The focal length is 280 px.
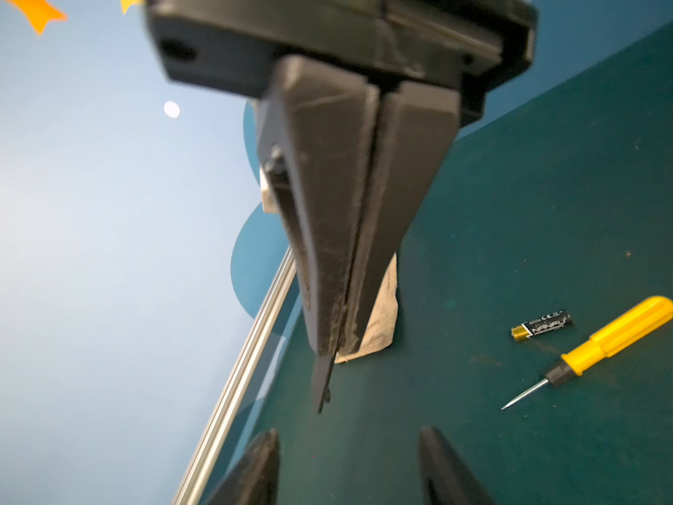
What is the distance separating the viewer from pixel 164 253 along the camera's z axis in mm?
473

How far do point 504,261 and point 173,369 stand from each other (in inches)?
20.06

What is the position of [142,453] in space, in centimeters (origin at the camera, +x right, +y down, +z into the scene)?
(-29.2, 28.4, 42.2)

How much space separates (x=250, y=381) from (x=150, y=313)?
198mm

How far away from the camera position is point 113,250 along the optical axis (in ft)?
1.424

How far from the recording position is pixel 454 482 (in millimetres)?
63

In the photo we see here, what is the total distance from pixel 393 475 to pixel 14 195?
0.556m

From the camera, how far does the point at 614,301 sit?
9.00 inches

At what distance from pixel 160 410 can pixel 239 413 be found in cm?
12.2

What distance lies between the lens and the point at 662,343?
0.638 ft

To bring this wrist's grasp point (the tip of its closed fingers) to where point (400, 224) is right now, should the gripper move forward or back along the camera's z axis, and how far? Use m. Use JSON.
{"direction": "back", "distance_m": 0.020}

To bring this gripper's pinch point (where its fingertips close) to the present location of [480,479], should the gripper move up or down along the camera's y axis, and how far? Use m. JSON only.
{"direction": "down", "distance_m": 0.126}

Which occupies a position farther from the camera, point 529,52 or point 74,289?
point 74,289

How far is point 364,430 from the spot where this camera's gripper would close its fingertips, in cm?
28.4

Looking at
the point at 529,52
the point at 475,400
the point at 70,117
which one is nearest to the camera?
the point at 529,52

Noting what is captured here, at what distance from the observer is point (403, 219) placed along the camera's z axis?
0.071 metres

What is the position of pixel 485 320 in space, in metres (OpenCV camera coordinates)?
(0.164, 0.071, 0.299)

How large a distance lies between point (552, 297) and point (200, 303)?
0.504 meters

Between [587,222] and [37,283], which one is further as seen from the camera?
[37,283]

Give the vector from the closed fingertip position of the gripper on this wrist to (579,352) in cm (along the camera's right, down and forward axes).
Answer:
(19.4, 2.0, 12.5)

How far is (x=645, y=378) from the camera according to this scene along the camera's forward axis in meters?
0.190

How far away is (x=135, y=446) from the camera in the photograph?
41.8 cm

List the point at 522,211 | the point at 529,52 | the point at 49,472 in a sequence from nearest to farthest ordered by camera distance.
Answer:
the point at 529,52 < the point at 522,211 < the point at 49,472

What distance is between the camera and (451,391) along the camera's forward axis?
28.3 centimetres

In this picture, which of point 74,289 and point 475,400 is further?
point 74,289

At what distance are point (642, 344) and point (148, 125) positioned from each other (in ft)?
2.158

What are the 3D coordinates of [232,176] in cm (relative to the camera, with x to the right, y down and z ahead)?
(-19.6, -13.3, 55.7)
